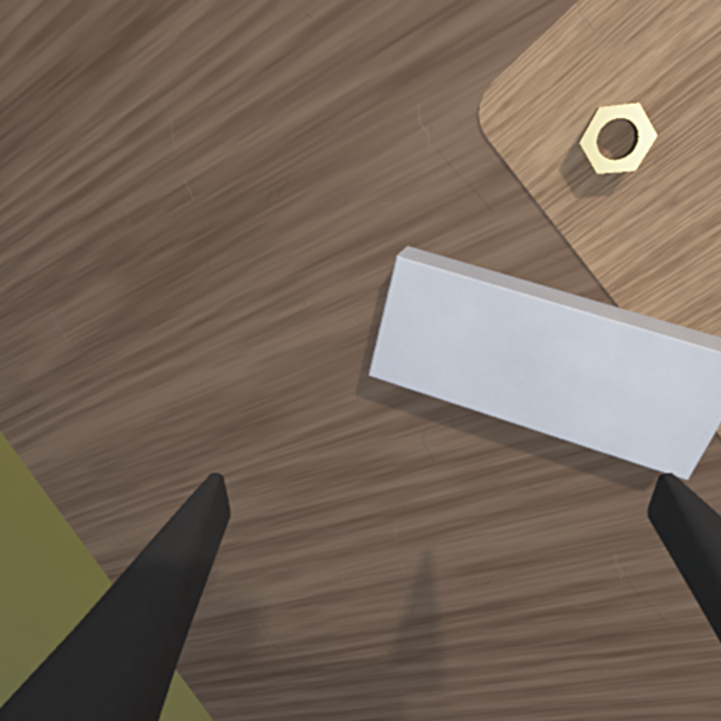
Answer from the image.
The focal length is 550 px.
Prompt: On which side, left or right, of the fingers is the nut?
Response: right

Prompt: how far forward must the claw go to be level with the box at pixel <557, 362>
Response: 115 millimeters

Prompt: Going 110 millimeters along the direction the fingers point: short of the nut still? Answer yes or no.
Response: yes

Prompt: The box, relative to the gripper: left side or right side?
Response: right

Prompt: Where do I need to move, side to side and up and down, to be pointing at the spot at pixel <665, 157>?
Response: right: 106 millimeters, up: 53 millimeters

Prompt: my fingertips and the spot at pixel <368, 470>, less than 400 millimeters apart? Answer yes or no.
Response: yes

Prompt: Please give the horizontal and the vertical move that line up the jaws with the spot at pixel <122, 201>.
Response: left: 164 millimeters, up: 15 millimeters

